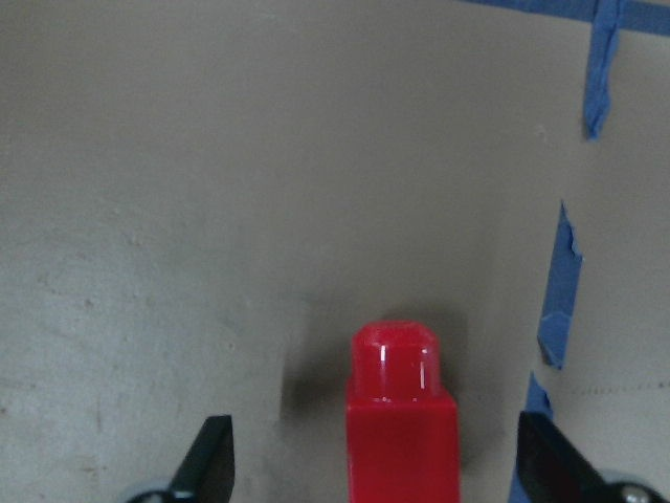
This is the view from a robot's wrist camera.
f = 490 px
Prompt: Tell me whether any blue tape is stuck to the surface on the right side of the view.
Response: Yes, there is.

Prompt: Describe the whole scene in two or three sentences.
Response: A glossy red block with a narrower, rounded top sits on a worn grey surface, between two dark gripper fingers at the bottom edge of the view. Strips of blue tape run along the right side and across the top right corner. The rest of the surface is mostly bare, with some scuffs and small marks.

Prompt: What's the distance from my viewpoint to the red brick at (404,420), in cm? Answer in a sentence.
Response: The red brick at (404,420) lies at roughly 13.4 centimeters from the camera.

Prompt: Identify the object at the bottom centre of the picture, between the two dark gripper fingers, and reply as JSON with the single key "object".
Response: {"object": "red block with a narrower rounded top"}

